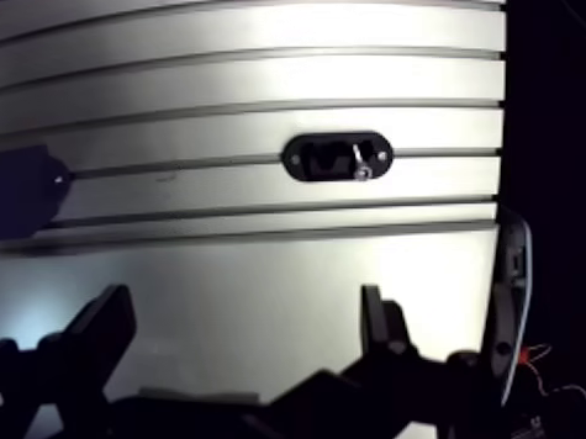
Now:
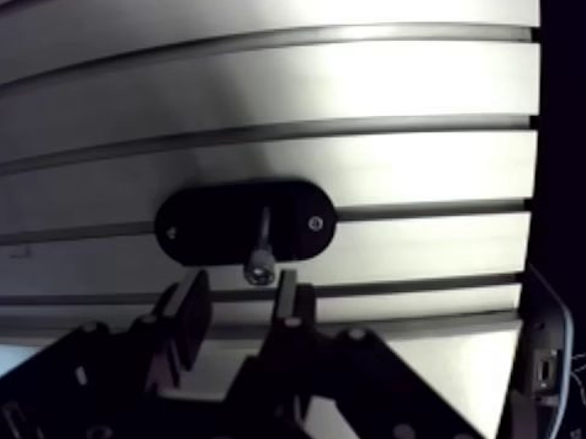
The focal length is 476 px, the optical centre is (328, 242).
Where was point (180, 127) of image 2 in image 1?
[305, 96]
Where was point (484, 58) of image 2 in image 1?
[474, 68]
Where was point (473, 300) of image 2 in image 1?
[467, 212]
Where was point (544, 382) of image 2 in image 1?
[515, 270]
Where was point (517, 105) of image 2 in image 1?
[490, 94]
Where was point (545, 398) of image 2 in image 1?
[517, 281]
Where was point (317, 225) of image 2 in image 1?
[383, 157]
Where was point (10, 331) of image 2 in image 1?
[137, 243]
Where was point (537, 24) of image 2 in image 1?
[503, 49]
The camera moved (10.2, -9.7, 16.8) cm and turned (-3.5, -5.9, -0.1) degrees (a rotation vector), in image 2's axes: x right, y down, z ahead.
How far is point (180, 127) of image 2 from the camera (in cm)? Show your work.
In image 1: (305, 96)
Lens distortion: too large to triangulate
Estimated depth ~ 24.3 cm
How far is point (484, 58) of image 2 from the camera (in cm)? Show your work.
In image 1: (474, 68)
Lens distortion: too large to triangulate
Estimated depth ~ 22.7 cm
